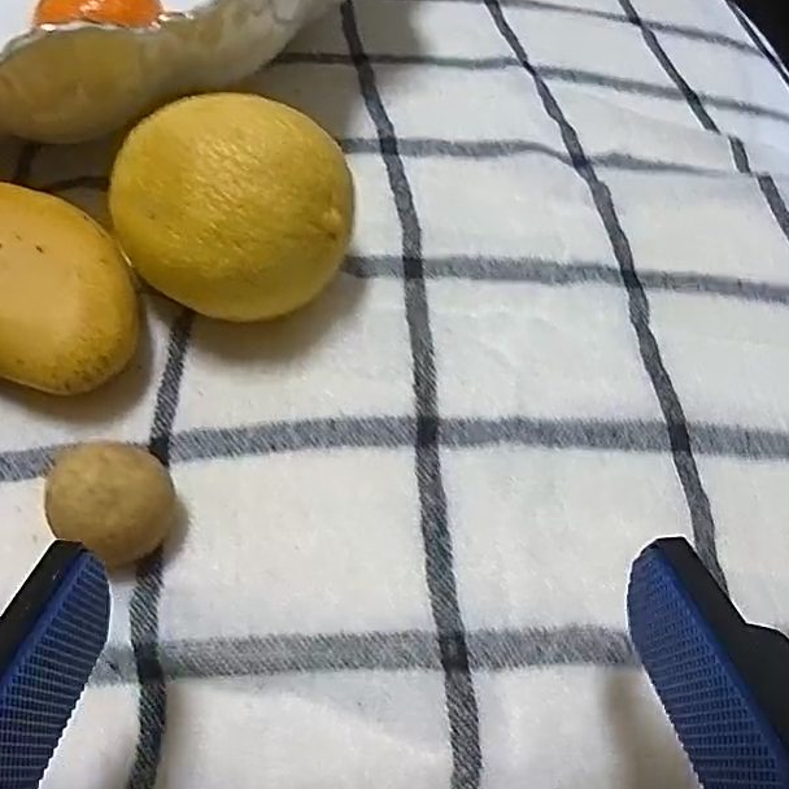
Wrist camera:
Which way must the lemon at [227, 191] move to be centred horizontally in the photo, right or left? Right
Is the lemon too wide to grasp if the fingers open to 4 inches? No
